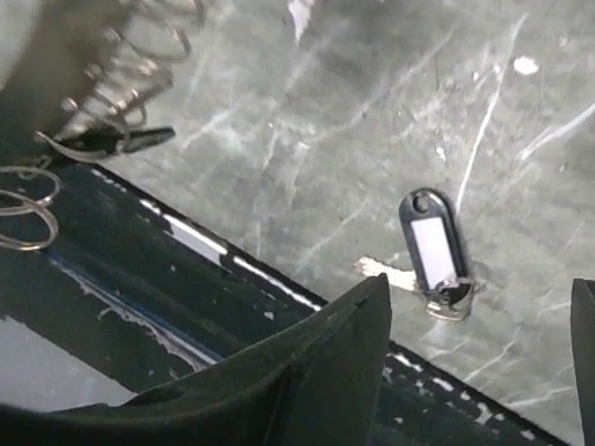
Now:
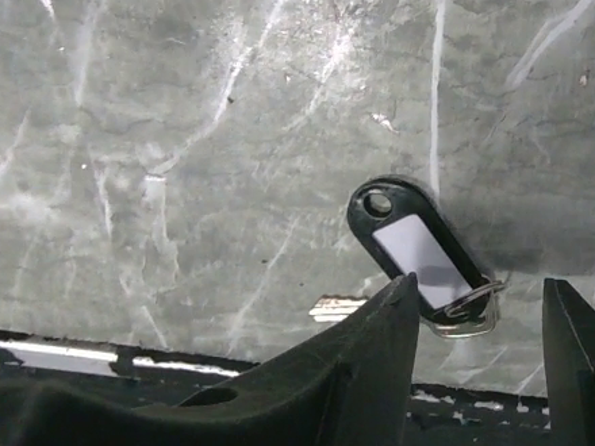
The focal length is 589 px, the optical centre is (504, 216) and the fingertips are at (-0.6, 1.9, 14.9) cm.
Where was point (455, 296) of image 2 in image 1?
[448, 284]
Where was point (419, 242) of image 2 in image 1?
[436, 239]
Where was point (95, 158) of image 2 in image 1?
[278, 122]
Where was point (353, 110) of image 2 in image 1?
[427, 142]
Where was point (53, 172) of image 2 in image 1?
[253, 122]
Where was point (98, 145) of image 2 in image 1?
[284, 116]
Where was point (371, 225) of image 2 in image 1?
[412, 216]
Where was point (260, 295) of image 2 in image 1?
[329, 241]
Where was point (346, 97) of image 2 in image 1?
[426, 134]
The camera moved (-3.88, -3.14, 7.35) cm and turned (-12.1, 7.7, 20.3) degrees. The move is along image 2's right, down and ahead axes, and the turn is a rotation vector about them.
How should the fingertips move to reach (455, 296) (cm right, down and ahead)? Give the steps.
Same point in image 1: (448, 284)
Lens distortion: small
With the camera's turn undone = (448, 284) rotated by (12.1, -7.7, -20.3) degrees = (374, 191)
Parallax in y = 191 - 296 = -105 px
Pixels from centre = 191 - 216 = -25 px
Depth = (focal length × move down - pixels from centre × move ahead) / parallax = (589 × (-3.14) - (-25) × 7.35) / (-105) = (-1849.46 - (-183.75)) / (-105) = -1665.71 / (-105) = 15.9 cm
Right of the camera = (x - centre x) × depth / focal length = (455 - 504) × 15.9 / 589 = -1.3 cm
Down from the camera = (y - centre y) × depth / focal length = (296 - 216) × 15.9 / 589 = 2.2 cm
Offset = (right, down, depth) - fingertips = (-1.3, 2.2, 15.9) - (-0.6, 1.9, 14.9) = (-0.7, 0.3, 1.0) cm
Would the fingertips close on that exact spot? yes
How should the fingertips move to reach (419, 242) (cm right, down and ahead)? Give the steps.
Same point in image 1: (436, 239)
Lens distortion: small
With the camera's turn undone = (436, 239) rotated by (12.1, -7.7, -20.3) degrees = (345, 153)
Parallax in y = 153 - 242 = -89 px
Pixels from centre = 153 - 216 = -63 px
Depth = (focal length × move down - pixels from centre × move ahead) / parallax = (589 × (-3.14) - (-63) × 7.35) / (-89) = (-1849.46 - (-463.05)) / (-89) = -1386.41 / (-89) = 15.6 cm
Right of the camera = (x - centre x) × depth / focal length = (419 - 504) × 15.6 / 589 = -2.3 cm
Down from the camera = (y - centre y) × depth / focal length = (242 - 216) × 15.6 / 589 = 0.7 cm
Offset = (right, down, depth) - fingertips = (-2.3, 0.7, 15.6) - (-0.6, 1.9, 14.9) = (-1.7, -1.2, 0.7) cm
Would the fingertips close on that exact spot? maybe
